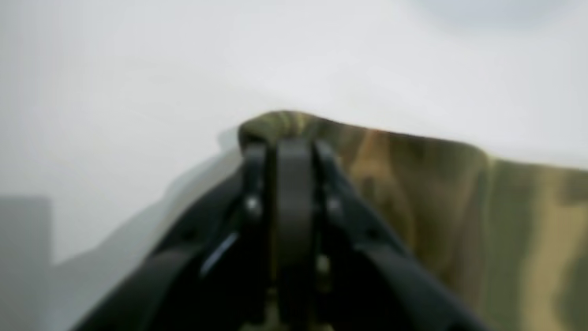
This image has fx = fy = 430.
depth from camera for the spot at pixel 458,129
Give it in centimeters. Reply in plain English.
The z-distance from the camera to the spot at pixel 458,129 is 14 cm.
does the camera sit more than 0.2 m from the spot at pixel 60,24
no
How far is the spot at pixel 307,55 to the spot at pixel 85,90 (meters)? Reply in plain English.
The distance of the spot at pixel 307,55 from the spot at pixel 85,90 is about 0.06 m.
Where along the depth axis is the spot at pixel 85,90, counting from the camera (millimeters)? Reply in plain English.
The estimated depth of the spot at pixel 85,90 from the camera is 116 mm.
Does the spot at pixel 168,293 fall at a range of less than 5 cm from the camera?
no
